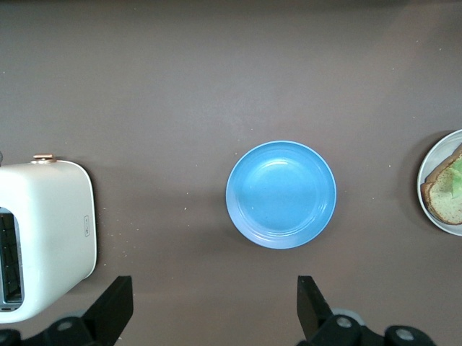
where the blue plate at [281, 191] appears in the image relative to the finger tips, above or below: above
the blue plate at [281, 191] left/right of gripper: right
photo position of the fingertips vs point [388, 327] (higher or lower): higher
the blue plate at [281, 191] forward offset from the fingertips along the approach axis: 0.357 metres
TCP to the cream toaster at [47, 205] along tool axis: 0.237 metres
